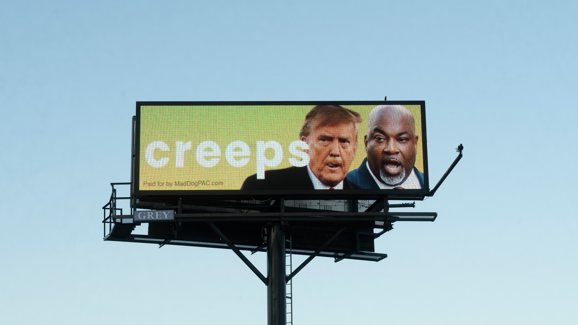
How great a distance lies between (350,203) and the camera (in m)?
32.1

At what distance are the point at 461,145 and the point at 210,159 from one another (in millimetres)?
8017

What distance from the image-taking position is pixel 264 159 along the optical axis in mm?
30266

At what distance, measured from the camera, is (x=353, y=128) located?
30.8 meters

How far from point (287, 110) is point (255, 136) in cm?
142

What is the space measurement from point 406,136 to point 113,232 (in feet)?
32.9

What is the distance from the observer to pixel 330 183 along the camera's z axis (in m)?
30.1

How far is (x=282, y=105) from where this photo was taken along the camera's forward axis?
30.9 metres

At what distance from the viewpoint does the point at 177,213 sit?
97.6 ft

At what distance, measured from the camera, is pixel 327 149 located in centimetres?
3058

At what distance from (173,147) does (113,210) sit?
2747 millimetres

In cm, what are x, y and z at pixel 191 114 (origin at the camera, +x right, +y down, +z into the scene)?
(-314, -157, 3052)

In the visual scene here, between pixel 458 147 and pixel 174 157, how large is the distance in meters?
9.07

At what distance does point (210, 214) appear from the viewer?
29578mm

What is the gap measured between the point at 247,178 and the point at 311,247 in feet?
17.3

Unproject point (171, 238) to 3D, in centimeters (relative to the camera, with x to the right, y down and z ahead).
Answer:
(-392, 253, 3142)

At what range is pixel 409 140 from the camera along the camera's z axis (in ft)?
101

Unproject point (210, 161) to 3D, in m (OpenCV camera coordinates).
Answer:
(-2.52, -0.05, 30.12)
